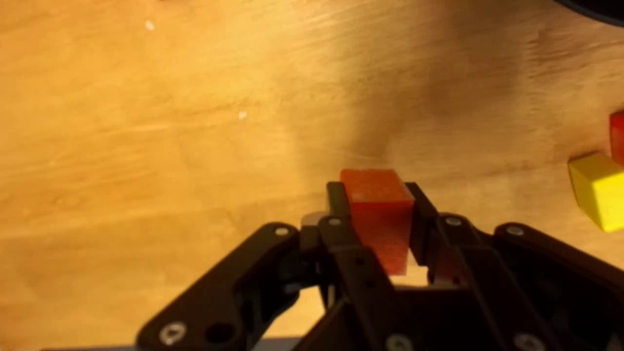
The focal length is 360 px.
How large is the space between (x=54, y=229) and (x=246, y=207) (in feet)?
0.601

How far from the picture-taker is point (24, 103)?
0.847ft

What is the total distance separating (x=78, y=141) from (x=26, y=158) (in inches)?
2.16

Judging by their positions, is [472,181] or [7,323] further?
[7,323]

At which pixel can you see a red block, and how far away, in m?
(382, 225), 0.147 m

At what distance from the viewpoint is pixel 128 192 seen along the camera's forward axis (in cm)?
28.2

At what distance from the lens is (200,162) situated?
260mm

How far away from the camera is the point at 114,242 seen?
31.1 cm

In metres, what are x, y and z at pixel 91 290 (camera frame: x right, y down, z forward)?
(-0.214, 0.109, 0.345)

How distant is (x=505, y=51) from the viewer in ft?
0.647

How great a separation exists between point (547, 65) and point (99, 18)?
265mm

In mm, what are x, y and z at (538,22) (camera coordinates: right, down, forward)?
(119, -82, 189)

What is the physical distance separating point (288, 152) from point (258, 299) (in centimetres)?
15.2

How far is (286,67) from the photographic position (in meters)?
0.219

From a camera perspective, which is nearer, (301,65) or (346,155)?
(301,65)

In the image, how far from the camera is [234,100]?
0.766 feet

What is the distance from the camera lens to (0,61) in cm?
24.6

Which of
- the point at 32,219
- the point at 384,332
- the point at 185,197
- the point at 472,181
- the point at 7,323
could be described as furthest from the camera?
the point at 7,323
